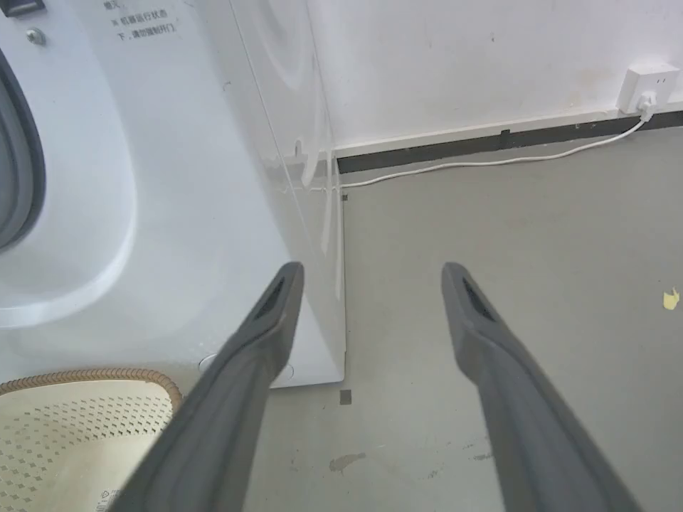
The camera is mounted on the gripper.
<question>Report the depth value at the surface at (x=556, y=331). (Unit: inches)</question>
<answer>Roughly 19.5 inches.</answer>
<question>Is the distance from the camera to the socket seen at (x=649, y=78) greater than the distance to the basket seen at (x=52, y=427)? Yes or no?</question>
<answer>Yes</answer>
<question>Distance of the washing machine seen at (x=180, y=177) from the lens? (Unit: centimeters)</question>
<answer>Its depth is about 23.1 centimeters.</answer>
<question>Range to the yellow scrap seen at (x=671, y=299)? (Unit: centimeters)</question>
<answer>Around 48.9 centimeters.</answer>
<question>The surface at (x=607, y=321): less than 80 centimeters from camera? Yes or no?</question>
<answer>Yes</answer>
